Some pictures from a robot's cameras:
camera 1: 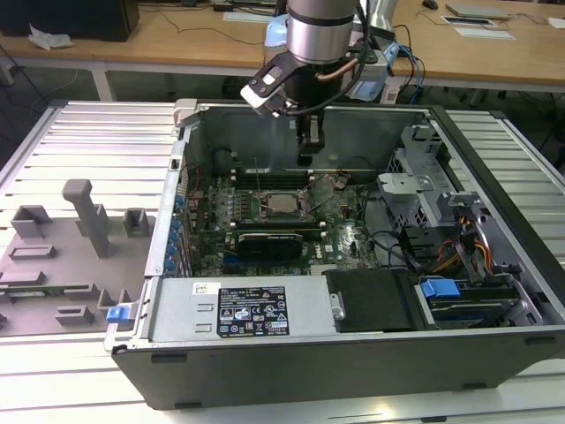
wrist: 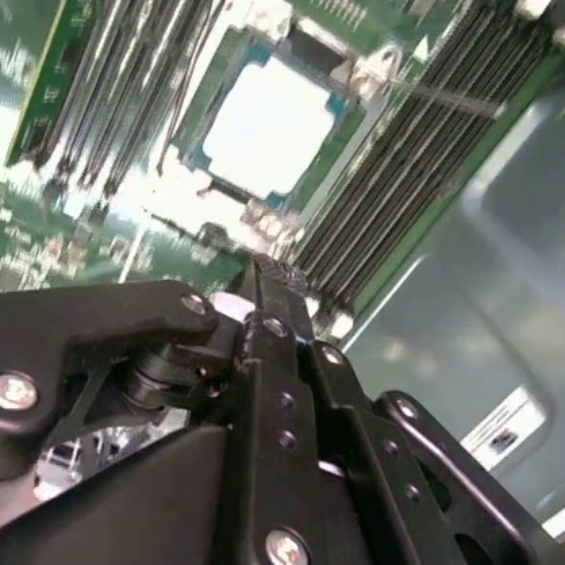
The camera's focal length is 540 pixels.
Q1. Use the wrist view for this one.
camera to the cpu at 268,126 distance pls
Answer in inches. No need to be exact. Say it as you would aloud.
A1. eight inches

